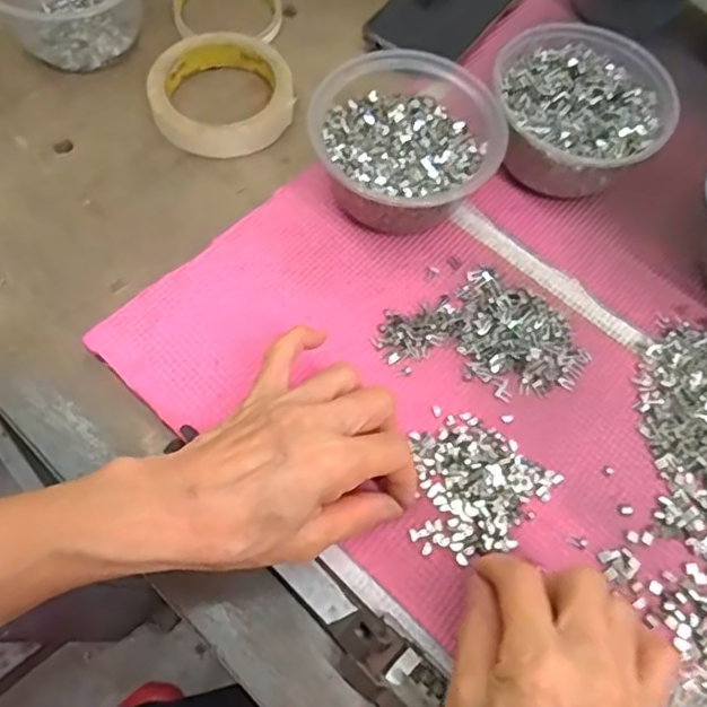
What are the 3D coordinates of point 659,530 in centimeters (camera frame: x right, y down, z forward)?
(16.3, 9.4, 36.3)

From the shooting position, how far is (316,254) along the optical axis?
0.427 meters

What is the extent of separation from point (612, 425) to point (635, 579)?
0.085m

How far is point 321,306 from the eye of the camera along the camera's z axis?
41.0 cm

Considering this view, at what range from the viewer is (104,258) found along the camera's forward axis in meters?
0.425

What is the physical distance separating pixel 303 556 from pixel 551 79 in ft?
1.127

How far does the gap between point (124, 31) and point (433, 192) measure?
28.0 centimetres

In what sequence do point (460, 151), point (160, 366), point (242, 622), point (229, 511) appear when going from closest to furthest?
point (229, 511) < point (242, 622) < point (160, 366) < point (460, 151)

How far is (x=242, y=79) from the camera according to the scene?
19.74 inches

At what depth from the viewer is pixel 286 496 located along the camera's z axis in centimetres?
29.0

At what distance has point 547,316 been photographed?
0.410 metres

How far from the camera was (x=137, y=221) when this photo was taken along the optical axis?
43.9 centimetres

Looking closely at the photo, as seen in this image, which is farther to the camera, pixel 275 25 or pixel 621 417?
pixel 275 25

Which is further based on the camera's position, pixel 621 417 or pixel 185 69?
pixel 185 69

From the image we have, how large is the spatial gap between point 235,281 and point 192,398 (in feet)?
0.258

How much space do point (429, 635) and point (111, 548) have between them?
160mm

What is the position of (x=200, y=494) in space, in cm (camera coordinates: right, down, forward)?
(-6.5, 6.0, 28.8)

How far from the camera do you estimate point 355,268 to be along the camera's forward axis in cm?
42.6

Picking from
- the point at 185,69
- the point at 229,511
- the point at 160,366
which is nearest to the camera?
the point at 229,511

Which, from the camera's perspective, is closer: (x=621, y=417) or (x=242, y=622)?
(x=242, y=622)

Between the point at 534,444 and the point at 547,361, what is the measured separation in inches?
2.04

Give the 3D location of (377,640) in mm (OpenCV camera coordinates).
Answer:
(11, 135, 319)

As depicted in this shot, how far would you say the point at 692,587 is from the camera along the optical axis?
1.149ft
